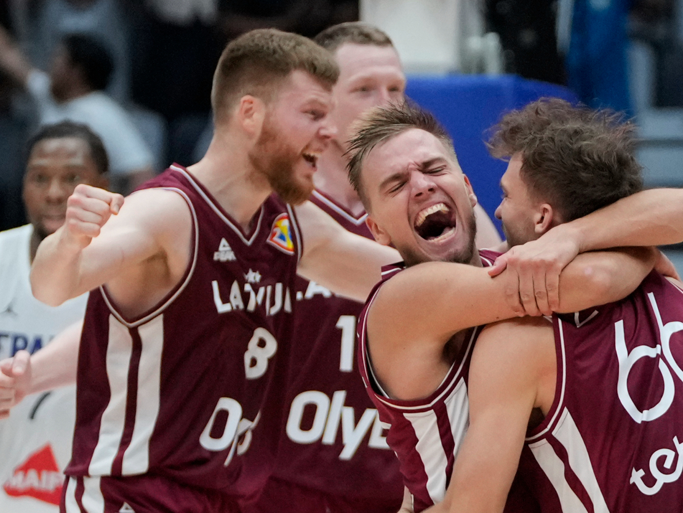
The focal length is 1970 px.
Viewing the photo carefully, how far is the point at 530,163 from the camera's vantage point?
497 cm

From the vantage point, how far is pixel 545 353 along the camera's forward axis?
457 centimetres

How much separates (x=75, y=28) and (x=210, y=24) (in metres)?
1.10

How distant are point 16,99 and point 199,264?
8.64 m

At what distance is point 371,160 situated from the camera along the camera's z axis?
5707 mm

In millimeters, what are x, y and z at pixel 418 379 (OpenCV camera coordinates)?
(198, 313, 5055)

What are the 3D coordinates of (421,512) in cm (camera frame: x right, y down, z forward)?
(21, 67, 520)

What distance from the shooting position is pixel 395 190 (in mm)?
5621

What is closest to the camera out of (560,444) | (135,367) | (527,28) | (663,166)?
(560,444)

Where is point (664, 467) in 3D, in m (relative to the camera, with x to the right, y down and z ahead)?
(0.75, 0.49, 4.55)

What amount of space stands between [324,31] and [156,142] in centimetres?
658

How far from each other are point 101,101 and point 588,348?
30.8ft

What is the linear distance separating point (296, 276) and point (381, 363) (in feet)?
8.41

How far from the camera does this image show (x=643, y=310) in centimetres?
483

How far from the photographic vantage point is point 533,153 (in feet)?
16.3

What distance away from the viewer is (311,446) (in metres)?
8.16

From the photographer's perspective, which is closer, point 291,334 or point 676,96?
point 291,334

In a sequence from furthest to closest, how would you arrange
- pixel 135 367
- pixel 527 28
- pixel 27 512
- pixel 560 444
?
pixel 527 28 > pixel 27 512 > pixel 135 367 > pixel 560 444

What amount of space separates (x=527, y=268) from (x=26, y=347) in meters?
4.70

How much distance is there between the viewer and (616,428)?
453 centimetres

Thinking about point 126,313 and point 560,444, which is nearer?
point 560,444

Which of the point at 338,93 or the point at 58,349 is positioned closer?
the point at 58,349

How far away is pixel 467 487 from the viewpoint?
4.64 meters
